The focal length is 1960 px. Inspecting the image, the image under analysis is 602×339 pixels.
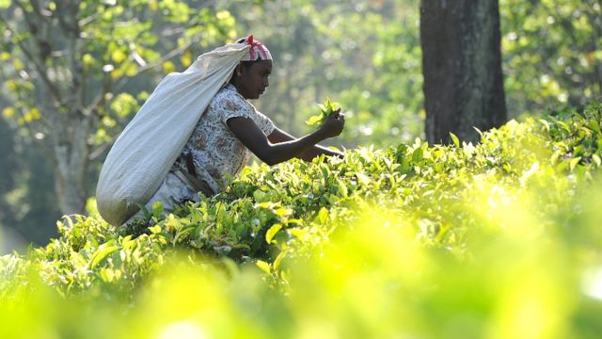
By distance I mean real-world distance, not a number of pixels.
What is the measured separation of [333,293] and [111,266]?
388cm

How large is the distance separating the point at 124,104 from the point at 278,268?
23859 millimetres

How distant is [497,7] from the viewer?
47.8 ft

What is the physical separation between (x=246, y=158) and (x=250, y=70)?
50cm

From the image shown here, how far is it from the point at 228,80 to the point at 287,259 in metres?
5.18

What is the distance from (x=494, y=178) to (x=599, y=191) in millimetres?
2160

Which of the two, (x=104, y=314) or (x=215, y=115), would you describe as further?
(x=215, y=115)

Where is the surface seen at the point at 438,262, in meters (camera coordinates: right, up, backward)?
(0.17, -0.12, -2.47)

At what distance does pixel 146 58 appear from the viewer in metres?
33.1

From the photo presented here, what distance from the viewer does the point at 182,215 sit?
9.30m

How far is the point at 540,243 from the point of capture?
216 cm

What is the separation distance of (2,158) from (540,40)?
4028 cm

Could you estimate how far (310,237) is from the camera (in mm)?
5180

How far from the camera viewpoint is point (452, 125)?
1433 centimetres

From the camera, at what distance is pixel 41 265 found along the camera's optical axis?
6.52 metres

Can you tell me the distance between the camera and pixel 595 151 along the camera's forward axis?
6566 millimetres

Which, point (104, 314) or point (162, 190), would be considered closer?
point (104, 314)

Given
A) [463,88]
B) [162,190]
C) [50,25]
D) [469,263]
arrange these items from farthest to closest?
[50,25] > [463,88] > [162,190] > [469,263]

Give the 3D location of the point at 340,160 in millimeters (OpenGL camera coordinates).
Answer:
(181, 40, -8898)

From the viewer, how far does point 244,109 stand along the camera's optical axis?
10.0 metres

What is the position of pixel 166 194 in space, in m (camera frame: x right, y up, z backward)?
(-0.68, -0.12, -9.84)

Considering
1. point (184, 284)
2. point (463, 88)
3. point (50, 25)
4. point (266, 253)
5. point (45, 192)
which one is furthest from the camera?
point (45, 192)

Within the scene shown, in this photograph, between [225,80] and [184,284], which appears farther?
[225,80]
